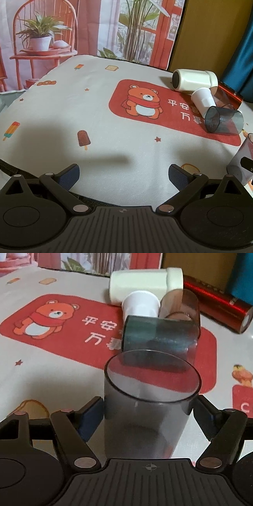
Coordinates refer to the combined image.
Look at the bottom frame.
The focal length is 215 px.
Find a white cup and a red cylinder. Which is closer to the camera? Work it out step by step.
White cup: at (141, 303), depth ≈ 31.5 cm
Red cylinder: at (218, 303), depth ≈ 38.5 cm
Compare the depths: 31.5 < 38.5
Answer: white cup
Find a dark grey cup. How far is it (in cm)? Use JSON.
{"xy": [158, 336], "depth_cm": 25.3}
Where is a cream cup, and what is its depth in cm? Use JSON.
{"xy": [144, 285], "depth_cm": 36.4}
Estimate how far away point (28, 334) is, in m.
0.305
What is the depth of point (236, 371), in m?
0.300
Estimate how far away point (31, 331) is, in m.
0.312
